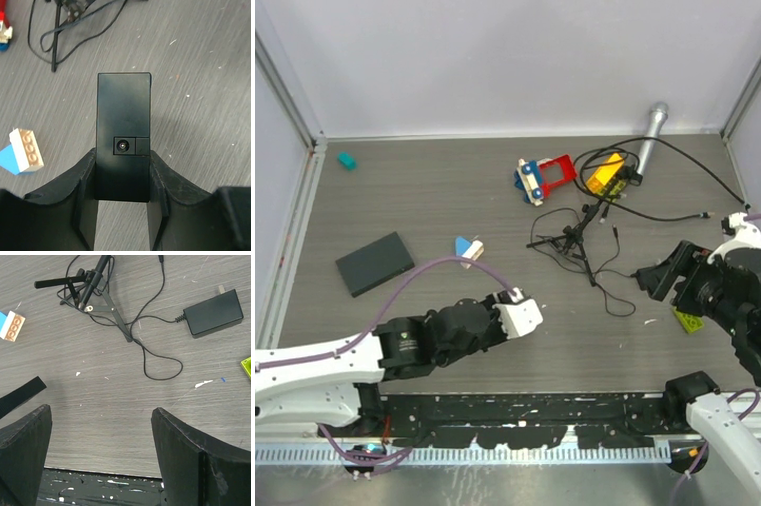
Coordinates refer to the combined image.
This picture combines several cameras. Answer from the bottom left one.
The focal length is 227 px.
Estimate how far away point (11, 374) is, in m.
0.536
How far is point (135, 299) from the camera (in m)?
0.408
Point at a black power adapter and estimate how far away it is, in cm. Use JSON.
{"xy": [214, 313], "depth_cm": 32.2}
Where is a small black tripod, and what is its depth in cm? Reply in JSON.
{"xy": [88, 283], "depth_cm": 37.7}
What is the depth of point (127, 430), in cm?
40.3
